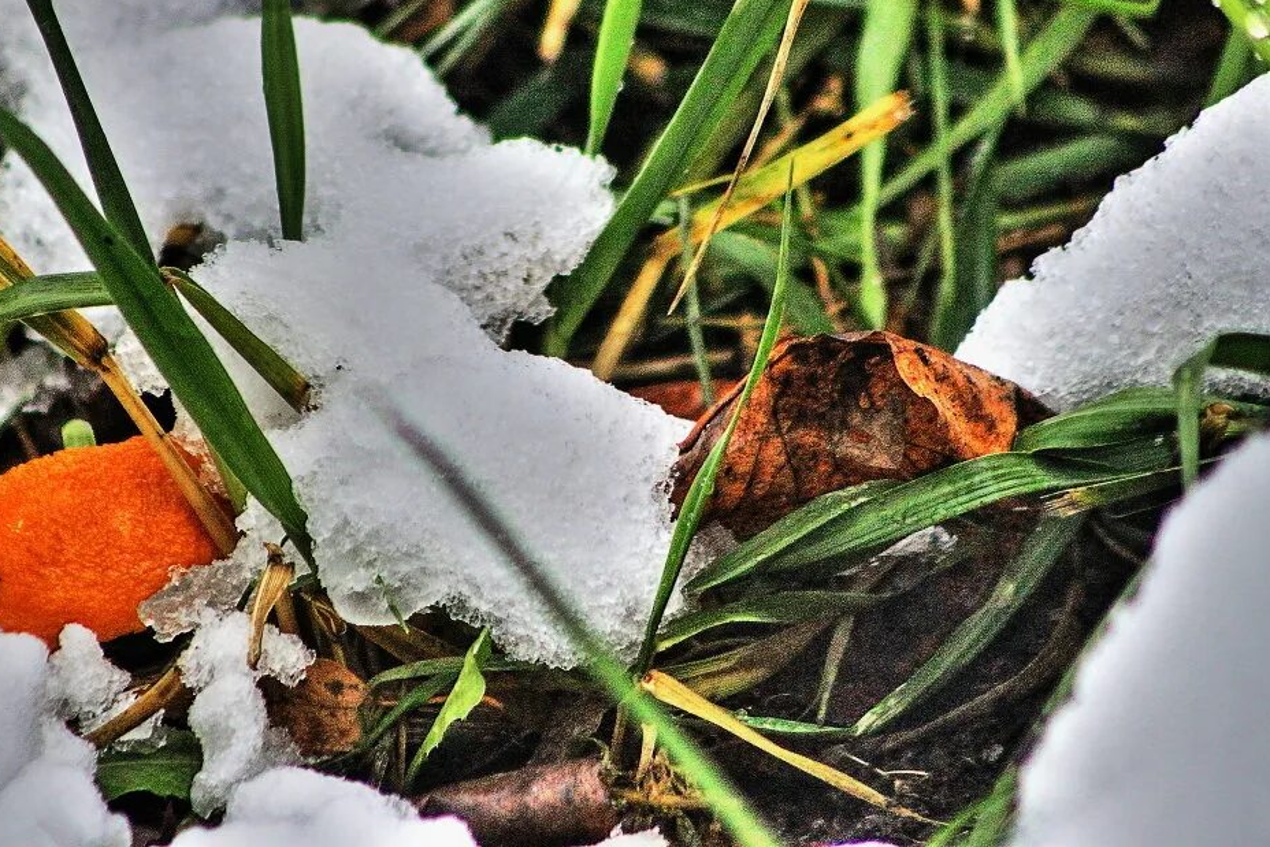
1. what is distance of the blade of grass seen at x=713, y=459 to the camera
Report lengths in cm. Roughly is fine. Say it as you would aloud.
Twenty-seven centimetres.
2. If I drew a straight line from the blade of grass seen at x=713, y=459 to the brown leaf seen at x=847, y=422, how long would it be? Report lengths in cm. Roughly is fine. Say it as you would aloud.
Three centimetres.
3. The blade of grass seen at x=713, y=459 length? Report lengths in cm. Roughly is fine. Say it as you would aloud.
Nine centimetres.
